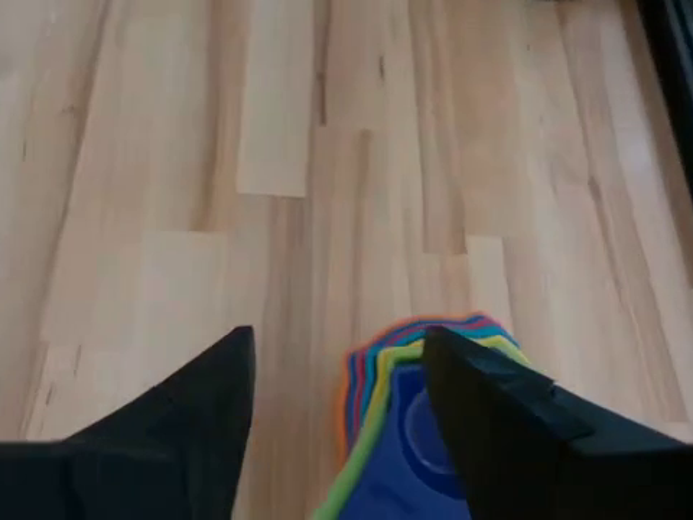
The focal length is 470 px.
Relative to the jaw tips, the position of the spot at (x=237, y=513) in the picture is lower.
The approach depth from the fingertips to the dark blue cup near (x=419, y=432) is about 4.6 centimeters.
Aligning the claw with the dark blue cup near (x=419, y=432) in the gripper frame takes 3.3 centimeters to the right and 6.5 centimeters down.
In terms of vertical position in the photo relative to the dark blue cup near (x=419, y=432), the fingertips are further up.
